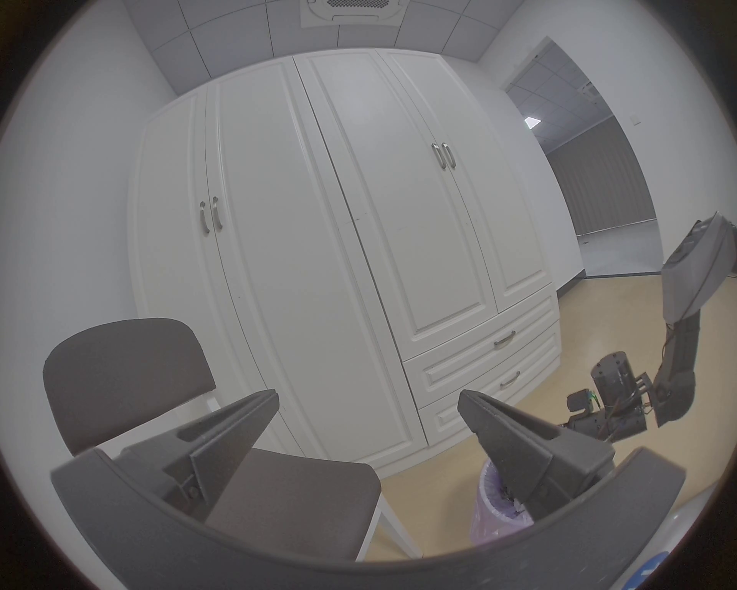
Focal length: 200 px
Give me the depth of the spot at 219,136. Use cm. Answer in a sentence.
It's about 46.7 centimetres away.

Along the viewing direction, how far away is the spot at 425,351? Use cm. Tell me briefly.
Close to 58.9 centimetres.

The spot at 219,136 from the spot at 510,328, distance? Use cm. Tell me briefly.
125.9 centimetres

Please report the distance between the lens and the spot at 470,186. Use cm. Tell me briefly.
Estimated at 62.0 centimetres.

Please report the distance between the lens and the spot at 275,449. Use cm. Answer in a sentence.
It's 51.0 centimetres away.

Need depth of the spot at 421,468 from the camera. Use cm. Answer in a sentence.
I'd say 58.4 centimetres.

